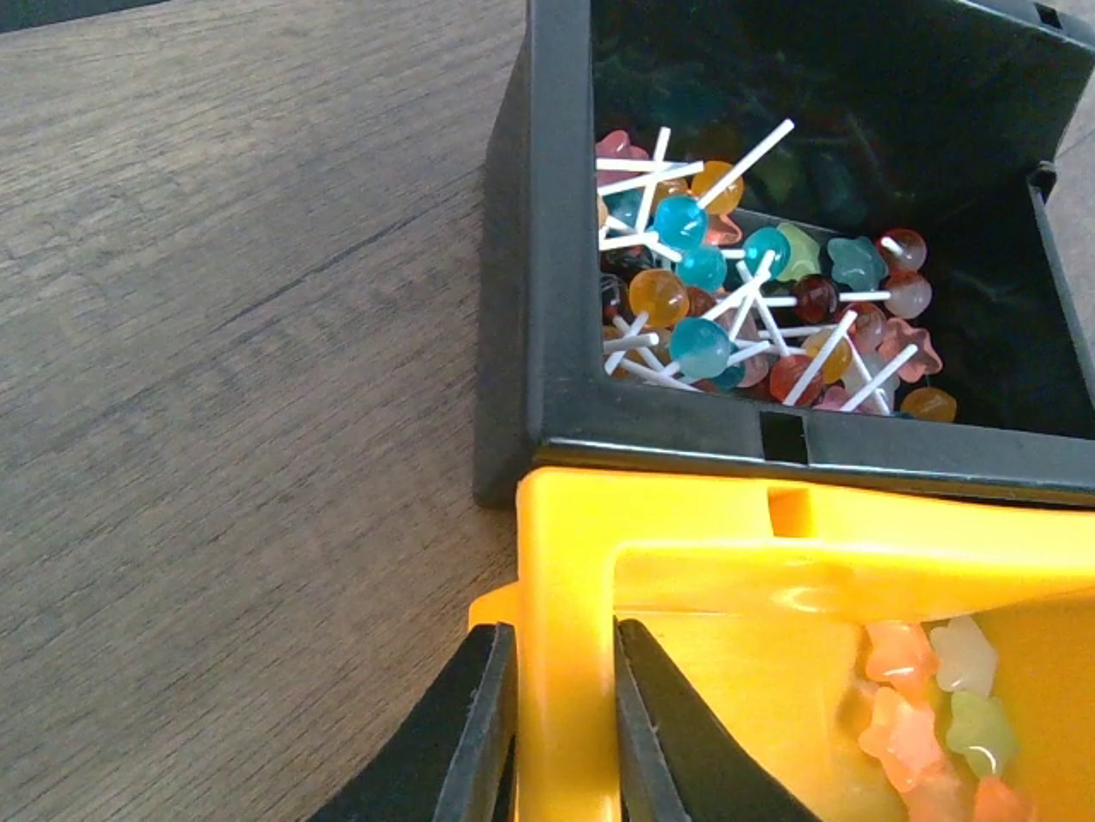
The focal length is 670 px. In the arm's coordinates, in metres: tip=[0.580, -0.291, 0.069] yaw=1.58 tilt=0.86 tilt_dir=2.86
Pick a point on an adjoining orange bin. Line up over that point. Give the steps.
Adjoining orange bin: pixel (781, 655)
Where the gripper would land: (558, 661)
Offset right in the picture ≈ 0.075 m
Offset up in the picture ≈ 0.002 m
Picture right, in the arm's axes = (cos(yaw), sin(yaw)) = (cos(1.58), sin(1.58)) = (-0.009, 1.000)
Picture up, in the arm's axes = (-sin(yaw), cos(yaw)) = (-1.000, -0.009)
Move = offset right × picture right + offset up × picture up = 0.075 × (-0.009, 1.000) + 0.002 × (-1.000, -0.009) = (-0.003, 0.075) m
Target = tip + move = (0.580, -0.291) + (-0.003, 0.075) = (0.577, -0.216) m
Distance to move = √((-0.003)² + 0.075²) = 0.075 m
Lined up before moving (within 0.02 m)? 0.075 ≥ 0.02, so no
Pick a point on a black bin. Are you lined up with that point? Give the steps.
Black bin: pixel (933, 107)
Where the gripper would land: (558, 661)
Offset right in the picture ≈ 0.101 m
Offset up in the picture ≈ 0.134 m
Picture right, in the arm's axes = (cos(yaw), sin(yaw)) = (cos(1.58), sin(1.58)) = (-0.009, 1.000)
Picture up, in the arm's axes = (-sin(yaw), cos(yaw)) = (-1.000, -0.009)
Move = offset right × picture right + offset up × picture up = 0.101 × (-0.009, 1.000) + 0.134 × (-1.000, -0.009) = (-0.135, 0.100) m
Target = tip + move = (0.580, -0.291) + (-0.135, 0.100) = (0.445, -0.191) m
Distance to move = √((-0.135)² + 0.100²) = 0.168 m
Lined up (within 0.02 m)? 0.168 ≥ 0.02, so no
